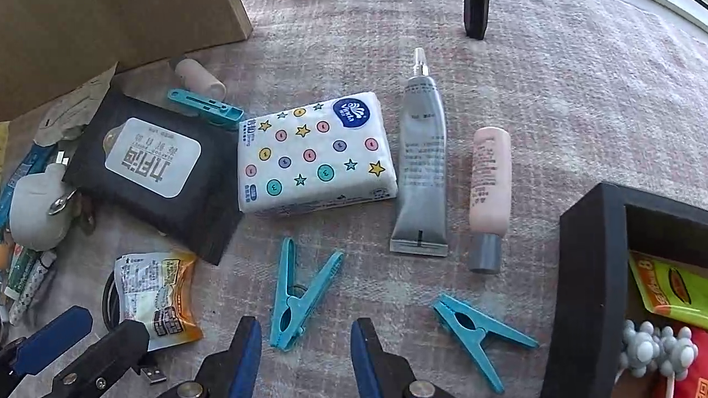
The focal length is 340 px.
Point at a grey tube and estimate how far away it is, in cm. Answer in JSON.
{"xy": [422, 169], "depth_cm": 15.8}
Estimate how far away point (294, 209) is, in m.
0.168
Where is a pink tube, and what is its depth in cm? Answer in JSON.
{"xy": [488, 191], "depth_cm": 13.7}
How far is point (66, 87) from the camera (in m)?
0.293
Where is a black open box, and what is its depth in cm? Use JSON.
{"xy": [589, 289], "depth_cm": 10.0}
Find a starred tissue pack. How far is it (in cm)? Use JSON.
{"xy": [315, 152], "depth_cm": 15.3}
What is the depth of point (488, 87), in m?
0.165
